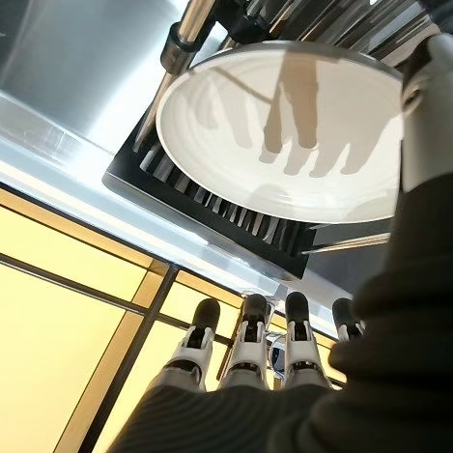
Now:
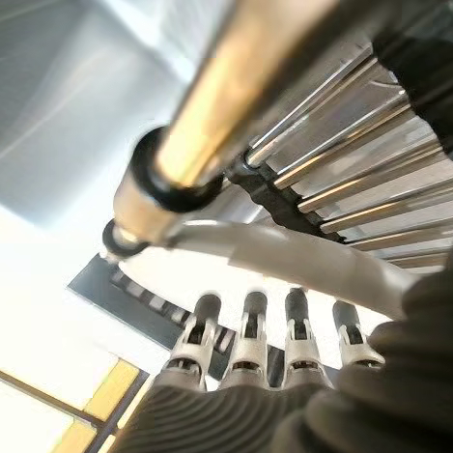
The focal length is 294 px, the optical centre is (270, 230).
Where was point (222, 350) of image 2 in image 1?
[236, 218]
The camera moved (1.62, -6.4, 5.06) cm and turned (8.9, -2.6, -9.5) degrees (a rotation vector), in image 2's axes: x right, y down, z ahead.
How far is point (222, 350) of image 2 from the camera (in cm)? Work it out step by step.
Match in image 1: (236, 218)
Lens distortion: small
Without the rotation = (236, 218) rotated by (-8.9, 2.6, 9.5) degrees = (248, 259)
Shift in y = 259 - 350 = -91 px
Pixels from centre = 259 - 230 = 29 px
Depth = (focal length * move down - pixels from centre * move ahead) / shift = (294 * (-6.4) - 29 * 5.06) / (-91) = (-1881.6 - 146.74) / (-91) = -2028.34 / (-91) = 22.3 cm
